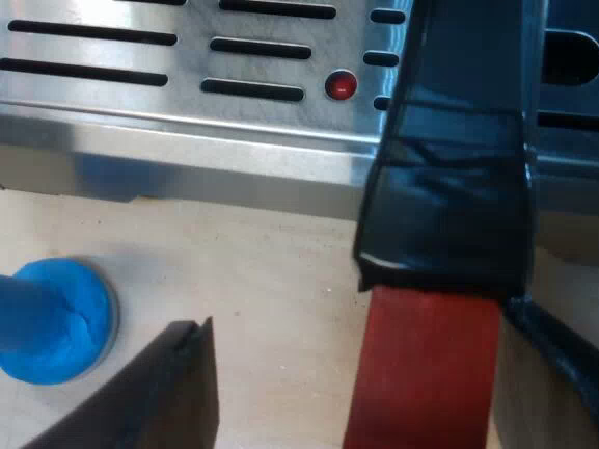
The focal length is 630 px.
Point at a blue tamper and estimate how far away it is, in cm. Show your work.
Location: (52, 319)
Endpoints: (58, 258), (58, 384)
Size in pixels = 384 - 258 = 126 px
Real size: about 5.0 cm
Depth = focal length * real size / size in pixels = 630 * 5.0 / 126 = 25.0 cm
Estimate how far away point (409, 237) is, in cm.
9.2
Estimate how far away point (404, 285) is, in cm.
9.3
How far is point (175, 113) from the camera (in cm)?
22.1
